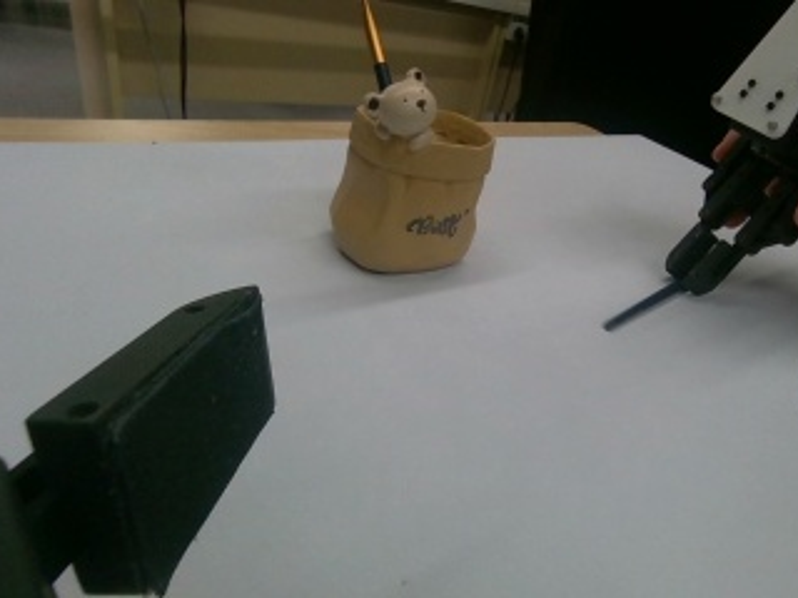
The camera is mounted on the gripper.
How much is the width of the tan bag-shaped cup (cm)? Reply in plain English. I'd put it at 7.3 cm.
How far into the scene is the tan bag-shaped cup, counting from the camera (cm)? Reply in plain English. Approximately 27.5 cm.
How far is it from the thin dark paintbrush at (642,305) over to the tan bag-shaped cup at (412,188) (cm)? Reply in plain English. Around 16.4 cm, point to point.
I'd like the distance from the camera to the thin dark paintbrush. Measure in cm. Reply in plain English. 34.2 cm.
